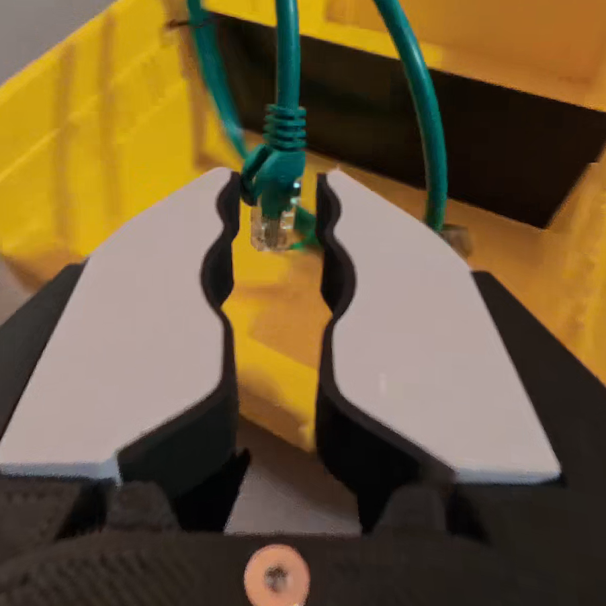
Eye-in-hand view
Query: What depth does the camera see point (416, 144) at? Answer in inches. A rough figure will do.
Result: 10 inches.
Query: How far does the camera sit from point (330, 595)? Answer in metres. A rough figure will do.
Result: 0.06 metres.
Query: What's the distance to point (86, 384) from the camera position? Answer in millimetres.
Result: 75 millimetres.
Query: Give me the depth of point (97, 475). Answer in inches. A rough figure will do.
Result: 3 inches.
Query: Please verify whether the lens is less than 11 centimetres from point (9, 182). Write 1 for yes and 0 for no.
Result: 0
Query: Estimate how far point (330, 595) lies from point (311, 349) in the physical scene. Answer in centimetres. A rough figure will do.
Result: 19 centimetres.
